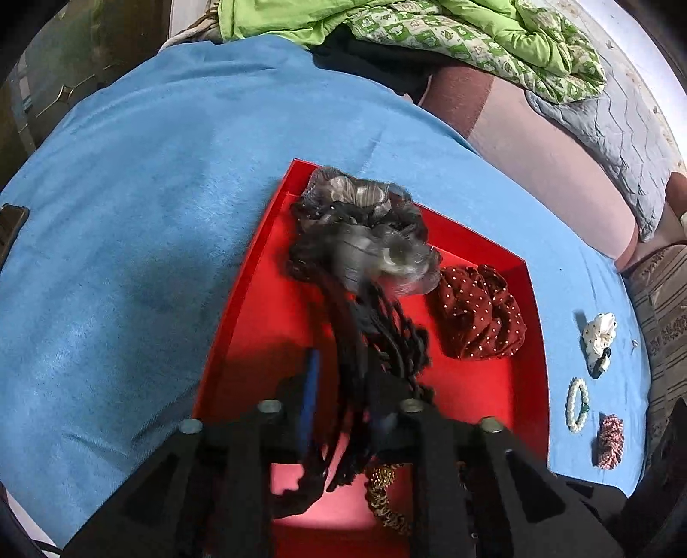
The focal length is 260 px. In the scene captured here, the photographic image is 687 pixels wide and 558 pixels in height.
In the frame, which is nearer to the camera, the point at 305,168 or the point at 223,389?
the point at 223,389

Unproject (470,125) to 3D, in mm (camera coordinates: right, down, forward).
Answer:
(248, -310, 395)

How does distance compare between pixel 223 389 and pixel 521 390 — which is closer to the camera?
pixel 223 389

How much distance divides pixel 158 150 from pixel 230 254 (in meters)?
0.145

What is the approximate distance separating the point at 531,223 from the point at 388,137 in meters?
0.269

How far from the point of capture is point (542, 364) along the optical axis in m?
0.165

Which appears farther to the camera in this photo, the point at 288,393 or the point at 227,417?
the point at 227,417

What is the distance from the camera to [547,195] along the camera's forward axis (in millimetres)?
433

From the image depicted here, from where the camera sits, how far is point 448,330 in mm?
178

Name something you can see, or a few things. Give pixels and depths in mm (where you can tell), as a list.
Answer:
- white bead bracelet (577, 404)
- blurred dark braided hairpiece (386, 343): 110 mm
- white scrunchie (599, 335)
- maroon dotted scrunchie (477, 317): 158 mm
- red tray (472, 386): 170 mm
- grey ruffle (378, 253): 130 mm

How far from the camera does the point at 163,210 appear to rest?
0.512 feet

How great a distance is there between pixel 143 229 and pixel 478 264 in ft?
0.932

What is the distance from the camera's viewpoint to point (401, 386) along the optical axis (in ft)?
0.286

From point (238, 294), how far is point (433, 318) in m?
0.134

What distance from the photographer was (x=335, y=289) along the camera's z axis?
0.119 m

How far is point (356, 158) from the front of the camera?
251 mm

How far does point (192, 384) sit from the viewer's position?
11.7 cm

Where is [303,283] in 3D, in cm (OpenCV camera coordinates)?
(-2.4, -0.2, 16.5)
